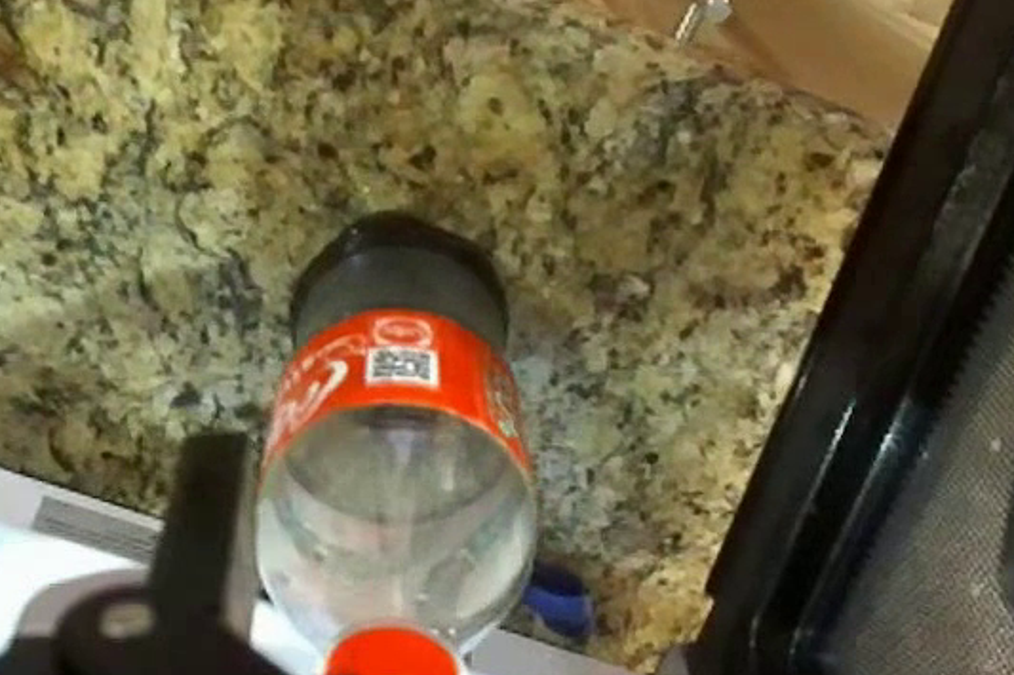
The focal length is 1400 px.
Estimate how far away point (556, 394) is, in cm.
50.0
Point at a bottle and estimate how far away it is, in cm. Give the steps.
Position in the image: (398, 482)
Opposite edges: (269, 422), (527, 447)
Apparent span = sqrt((527 - 269)^2 + (447 - 422)^2) = 259 px
Real span ≈ 6.6 cm
Depth = focal length * real span / apparent span = 1400 * 6.6 / 259 = 35.7 cm
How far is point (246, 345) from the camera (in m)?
0.496
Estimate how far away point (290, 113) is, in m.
0.457
